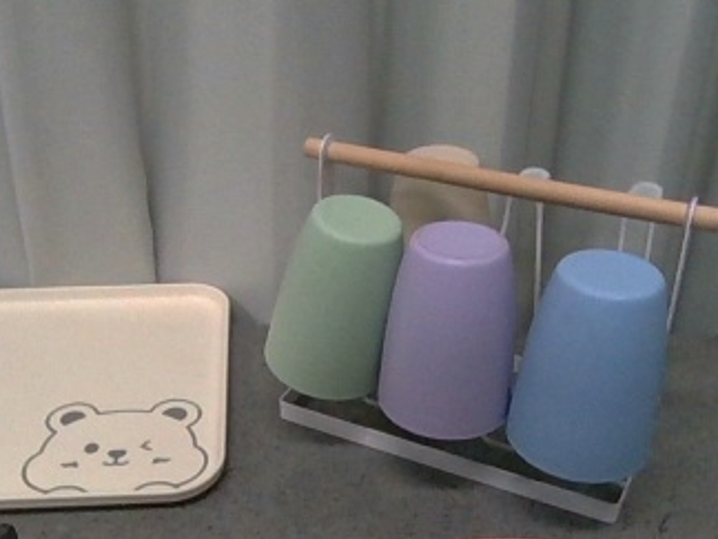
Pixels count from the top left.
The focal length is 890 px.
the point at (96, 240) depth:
28.0 inches
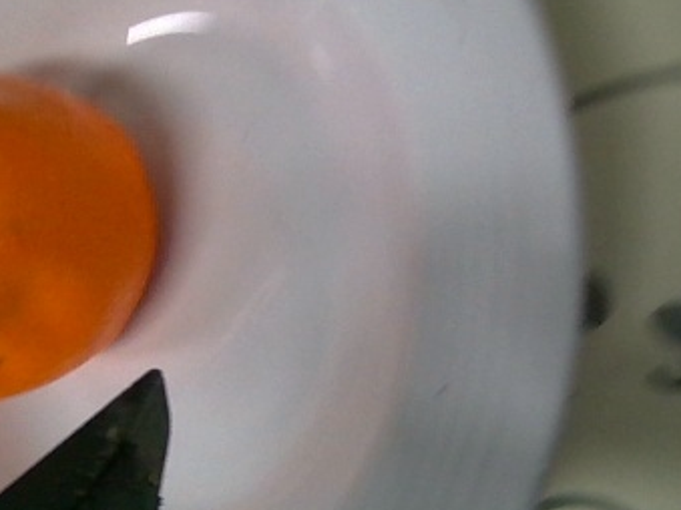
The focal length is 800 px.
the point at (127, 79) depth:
8.3 inches
